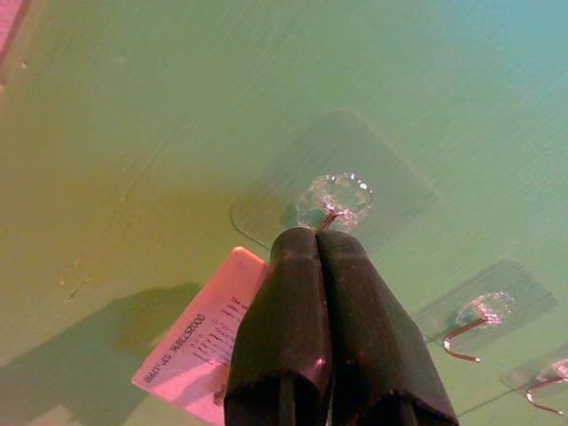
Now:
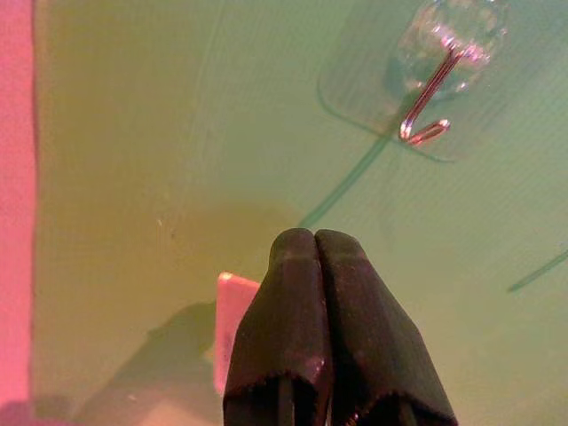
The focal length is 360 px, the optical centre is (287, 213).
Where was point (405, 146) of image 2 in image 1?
hidden
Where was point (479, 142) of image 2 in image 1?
hidden
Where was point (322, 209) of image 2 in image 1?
hidden
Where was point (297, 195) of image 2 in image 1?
[208, 280]
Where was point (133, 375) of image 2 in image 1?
out of view
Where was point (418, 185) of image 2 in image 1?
hidden
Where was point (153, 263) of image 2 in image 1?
[52, 314]
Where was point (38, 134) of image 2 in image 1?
out of view
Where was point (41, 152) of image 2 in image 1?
out of view
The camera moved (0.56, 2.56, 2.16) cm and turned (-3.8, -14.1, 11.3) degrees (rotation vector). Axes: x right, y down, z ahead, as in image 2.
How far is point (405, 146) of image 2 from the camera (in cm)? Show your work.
Same point in image 1: hidden, so can't triangulate
Estimated depth ≈ 11.7 cm
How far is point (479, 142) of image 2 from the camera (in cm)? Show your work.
Same point in image 1: hidden, so can't triangulate
Estimated depth ≈ 11.7 cm
